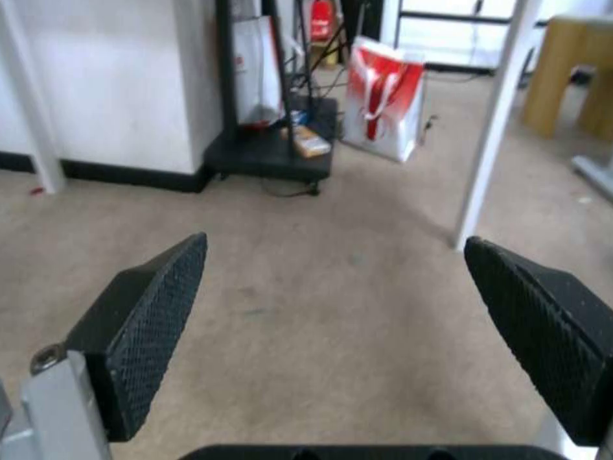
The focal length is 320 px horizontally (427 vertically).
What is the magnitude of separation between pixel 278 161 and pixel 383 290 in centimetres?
47.6

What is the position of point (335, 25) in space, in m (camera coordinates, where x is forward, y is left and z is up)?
(2.462, -0.230, 1.201)

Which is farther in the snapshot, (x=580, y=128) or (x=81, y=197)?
(x=580, y=128)

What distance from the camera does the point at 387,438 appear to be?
1.547 ft

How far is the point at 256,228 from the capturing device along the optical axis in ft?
2.871

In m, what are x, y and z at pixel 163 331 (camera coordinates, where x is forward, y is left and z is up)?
(0.085, 0.038, -0.020)

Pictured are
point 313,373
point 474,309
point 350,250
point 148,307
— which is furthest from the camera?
point 350,250

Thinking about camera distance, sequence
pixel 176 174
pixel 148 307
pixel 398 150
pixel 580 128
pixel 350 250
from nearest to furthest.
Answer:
1. pixel 148 307
2. pixel 350 250
3. pixel 176 174
4. pixel 398 150
5. pixel 580 128

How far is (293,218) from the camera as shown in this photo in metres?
0.922

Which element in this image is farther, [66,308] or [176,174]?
[176,174]

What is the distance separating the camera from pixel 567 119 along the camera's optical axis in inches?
72.13

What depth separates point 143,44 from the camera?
2.726ft

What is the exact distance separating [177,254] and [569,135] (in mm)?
2102

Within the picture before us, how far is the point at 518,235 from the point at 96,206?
1244 mm

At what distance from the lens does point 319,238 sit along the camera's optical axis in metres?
0.856

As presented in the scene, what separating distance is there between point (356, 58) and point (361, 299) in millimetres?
811

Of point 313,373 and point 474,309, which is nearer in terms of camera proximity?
point 313,373

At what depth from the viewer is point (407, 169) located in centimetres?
121.4

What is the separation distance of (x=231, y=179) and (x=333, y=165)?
38.1cm

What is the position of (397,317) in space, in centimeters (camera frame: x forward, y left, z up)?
(66.3, -19.2, -13.9)

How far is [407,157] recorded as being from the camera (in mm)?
1285

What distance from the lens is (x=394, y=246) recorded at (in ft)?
2.785

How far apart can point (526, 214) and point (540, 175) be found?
33.9cm
